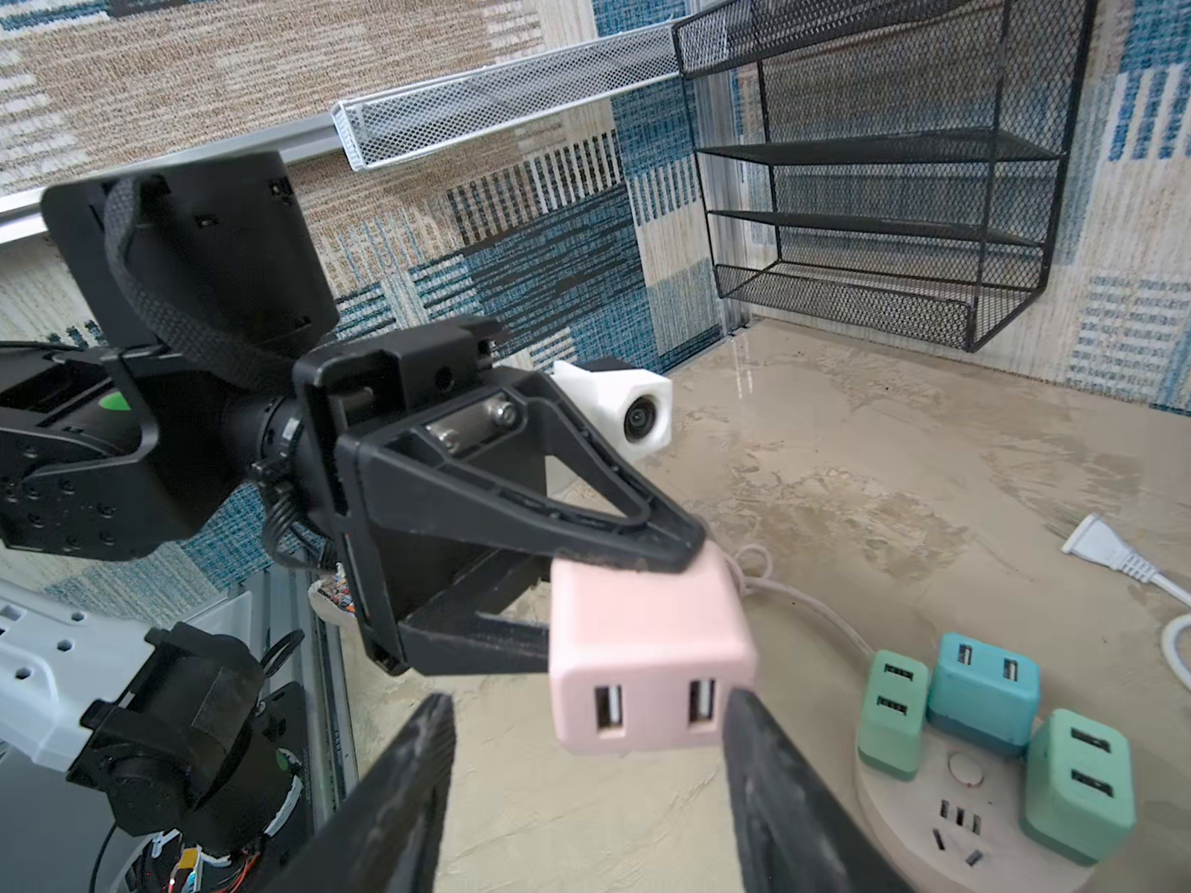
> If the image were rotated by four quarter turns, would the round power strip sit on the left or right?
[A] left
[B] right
B
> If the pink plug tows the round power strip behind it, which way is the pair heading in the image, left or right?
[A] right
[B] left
B
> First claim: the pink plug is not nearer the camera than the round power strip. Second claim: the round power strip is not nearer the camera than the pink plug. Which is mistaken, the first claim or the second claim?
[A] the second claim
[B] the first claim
B
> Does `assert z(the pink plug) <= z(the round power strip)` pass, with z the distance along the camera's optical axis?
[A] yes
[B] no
A
